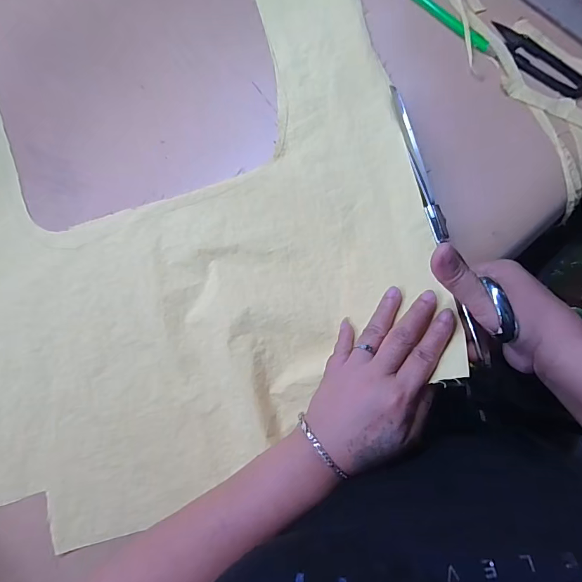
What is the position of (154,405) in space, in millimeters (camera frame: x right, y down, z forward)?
(-121, 105, 362)

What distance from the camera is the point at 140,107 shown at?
0.40 metres

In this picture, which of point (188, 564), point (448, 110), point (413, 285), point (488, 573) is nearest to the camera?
point (488, 573)

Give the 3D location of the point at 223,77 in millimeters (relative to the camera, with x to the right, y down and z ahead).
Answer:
(-62, -201, 390)

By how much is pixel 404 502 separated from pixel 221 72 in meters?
0.39

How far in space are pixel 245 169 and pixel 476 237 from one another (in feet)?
0.69

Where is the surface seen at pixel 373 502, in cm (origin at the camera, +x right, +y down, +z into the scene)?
(4.7, 12.0, 21.6)

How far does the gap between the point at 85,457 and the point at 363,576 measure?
0.30 metres

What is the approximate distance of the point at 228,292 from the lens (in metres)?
0.36

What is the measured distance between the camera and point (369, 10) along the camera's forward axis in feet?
1.21

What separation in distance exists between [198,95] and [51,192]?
17.0 cm

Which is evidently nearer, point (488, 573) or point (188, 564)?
point (488, 573)

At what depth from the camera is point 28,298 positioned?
15.34 inches

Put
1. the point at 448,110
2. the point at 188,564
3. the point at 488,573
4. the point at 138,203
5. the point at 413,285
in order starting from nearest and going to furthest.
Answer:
the point at 488,573 < the point at 188,564 < the point at 413,285 < the point at 448,110 < the point at 138,203

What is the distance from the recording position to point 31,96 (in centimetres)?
42.4

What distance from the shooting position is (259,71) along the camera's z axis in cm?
38.3

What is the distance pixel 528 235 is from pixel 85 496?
17.78 inches

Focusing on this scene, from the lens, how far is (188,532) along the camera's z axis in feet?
0.85

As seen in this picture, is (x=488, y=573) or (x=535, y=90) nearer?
(x=488, y=573)

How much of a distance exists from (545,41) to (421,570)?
40.7 centimetres

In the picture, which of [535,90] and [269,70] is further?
[269,70]

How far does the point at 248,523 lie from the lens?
0.826 ft

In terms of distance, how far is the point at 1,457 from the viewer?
0.38m
